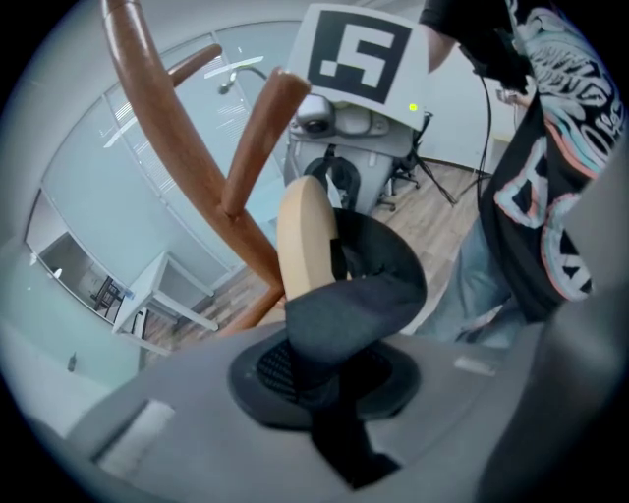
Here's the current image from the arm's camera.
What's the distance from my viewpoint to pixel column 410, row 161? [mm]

1539 millimetres from the camera.

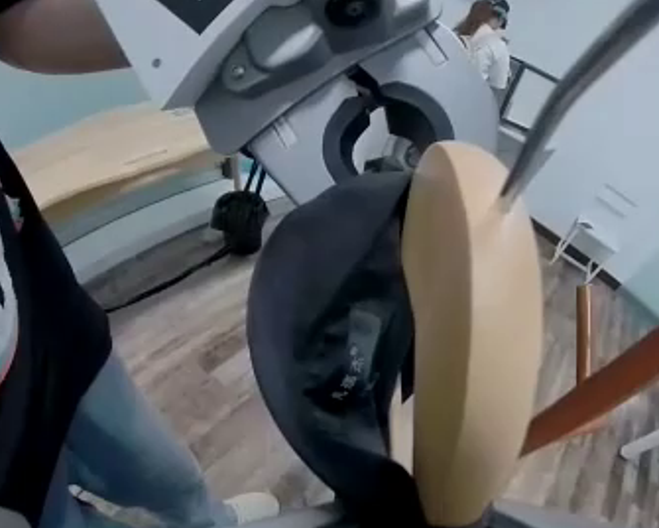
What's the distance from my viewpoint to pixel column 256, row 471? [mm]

899 millimetres from the camera.

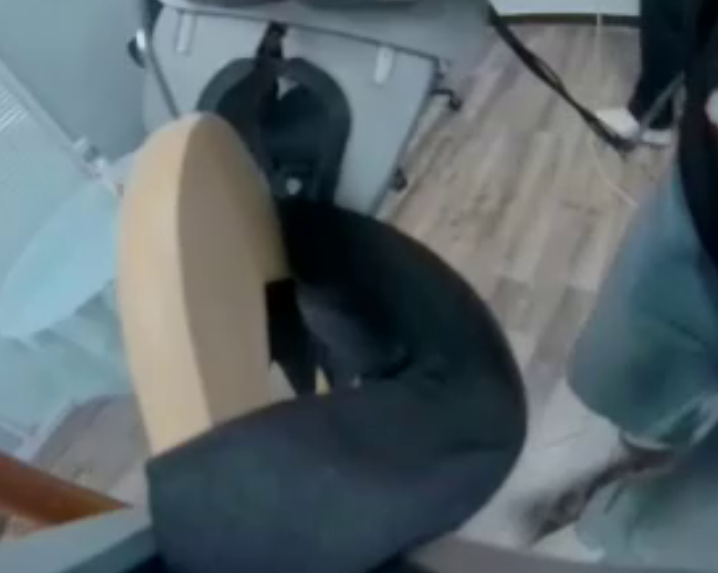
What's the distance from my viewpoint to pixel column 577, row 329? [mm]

1166 millimetres from the camera.

